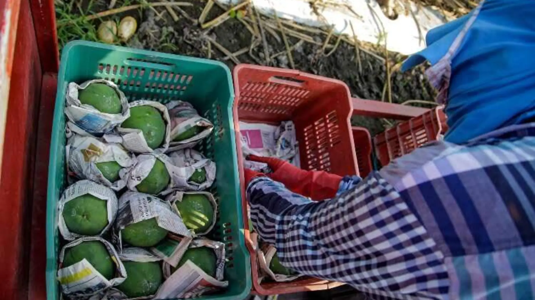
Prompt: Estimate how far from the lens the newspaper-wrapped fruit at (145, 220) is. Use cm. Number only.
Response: 154.5

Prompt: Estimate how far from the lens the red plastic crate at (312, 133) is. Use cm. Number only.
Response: 197.6

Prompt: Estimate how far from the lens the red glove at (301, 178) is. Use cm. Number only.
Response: 169.0

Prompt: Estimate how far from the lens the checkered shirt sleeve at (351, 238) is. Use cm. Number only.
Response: 121.3

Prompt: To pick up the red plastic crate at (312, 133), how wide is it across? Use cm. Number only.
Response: 29.2

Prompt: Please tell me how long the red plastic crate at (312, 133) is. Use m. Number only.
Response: 0.562

